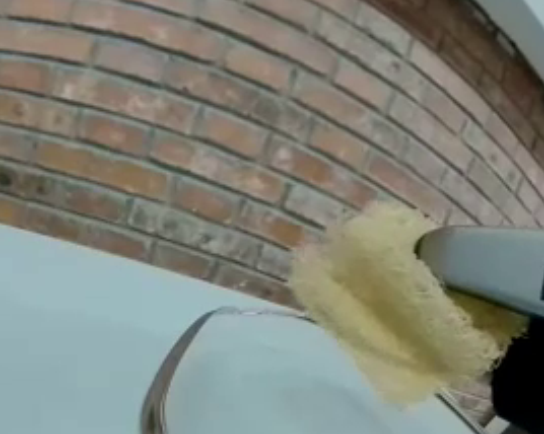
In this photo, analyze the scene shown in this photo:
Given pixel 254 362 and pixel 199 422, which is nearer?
pixel 199 422

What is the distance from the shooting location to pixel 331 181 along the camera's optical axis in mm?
579

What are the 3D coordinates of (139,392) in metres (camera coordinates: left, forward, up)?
(0.089, 0.174, -0.120)

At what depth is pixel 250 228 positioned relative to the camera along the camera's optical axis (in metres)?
0.55

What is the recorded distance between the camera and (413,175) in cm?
62.8

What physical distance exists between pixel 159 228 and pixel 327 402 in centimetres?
37.7

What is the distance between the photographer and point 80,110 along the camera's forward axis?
0.43m

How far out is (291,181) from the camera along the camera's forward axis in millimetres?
557

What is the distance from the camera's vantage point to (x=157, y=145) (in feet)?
1.56

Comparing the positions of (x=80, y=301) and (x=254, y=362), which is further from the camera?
(x=254, y=362)

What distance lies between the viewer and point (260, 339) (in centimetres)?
33.7

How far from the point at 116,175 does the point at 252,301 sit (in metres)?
0.30

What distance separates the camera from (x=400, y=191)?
0.63m

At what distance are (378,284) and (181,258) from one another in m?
0.43

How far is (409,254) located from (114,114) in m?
0.46

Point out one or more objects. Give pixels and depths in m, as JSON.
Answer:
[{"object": "sponge", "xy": [396, 305], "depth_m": 0.141}]

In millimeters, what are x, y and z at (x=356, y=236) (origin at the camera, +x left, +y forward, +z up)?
(-40, 152, -8)

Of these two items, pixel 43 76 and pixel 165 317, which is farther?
pixel 43 76
